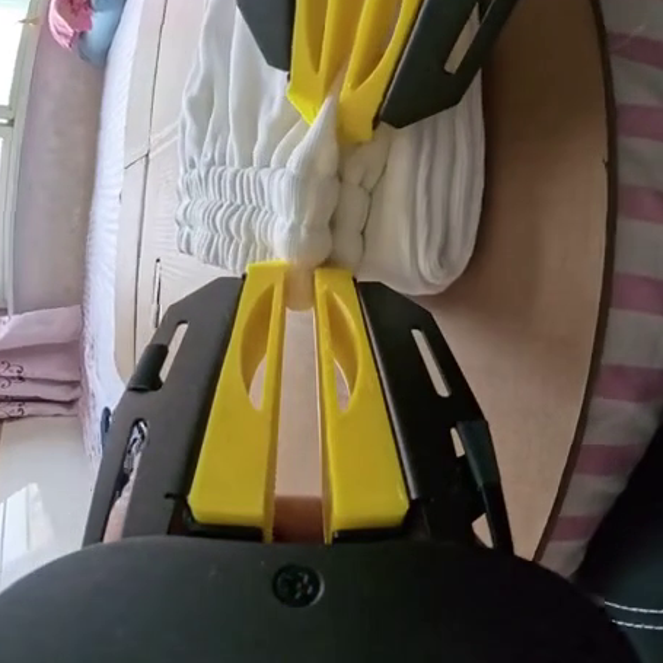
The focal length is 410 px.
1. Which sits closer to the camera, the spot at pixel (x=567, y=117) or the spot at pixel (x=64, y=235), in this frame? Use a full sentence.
Comparing the spot at pixel (x=567, y=117) and the spot at pixel (x=64, y=235), the smaller distance from the camera belongs to the spot at pixel (x=567, y=117).
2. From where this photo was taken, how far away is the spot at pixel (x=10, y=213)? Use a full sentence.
Along the camera's viewing axis, the spot at pixel (x=10, y=213) is 2.08 metres out.
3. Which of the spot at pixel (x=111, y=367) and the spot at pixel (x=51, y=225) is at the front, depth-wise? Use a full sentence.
Of the spot at pixel (x=111, y=367) and the spot at pixel (x=51, y=225), the lower depth value goes to the spot at pixel (x=111, y=367).
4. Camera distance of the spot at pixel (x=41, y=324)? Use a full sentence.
Along the camera's viewing axis, the spot at pixel (x=41, y=324) is 2.16 metres out.
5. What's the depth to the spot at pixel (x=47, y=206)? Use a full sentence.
The camera sees the spot at pixel (x=47, y=206) at a depth of 2.21 metres.
